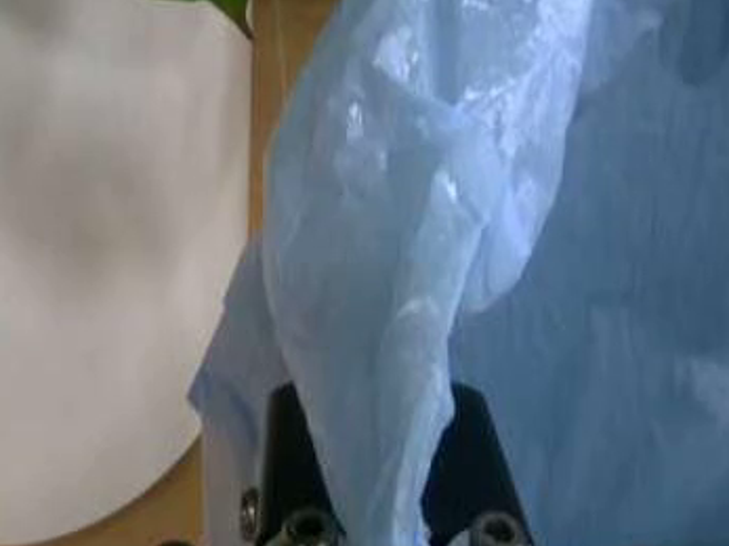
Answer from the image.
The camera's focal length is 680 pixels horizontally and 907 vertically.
**Depth-wise, how much farther is the surface at (x=78, y=515) than the surface at (x=72, y=34)?
A. 9.4 centimetres
B. 2.6 centimetres
C. 5.0 centimetres
D. 17.8 centimetres**
D.

**Check whether the distance from the camera to the surface at (x=141, y=523) exceeds 30 centimetres.
A. Yes
B. No**
A.

**Answer this for the image: the surface at (x=694, y=236) closer to the camera than the surface at (x=43, y=17)?
A. No
B. Yes**
B.

**How far is the surface at (x=601, y=402) from me, looking through this camera?
A. 22.9 centimetres
B. 38.5 centimetres**
A.

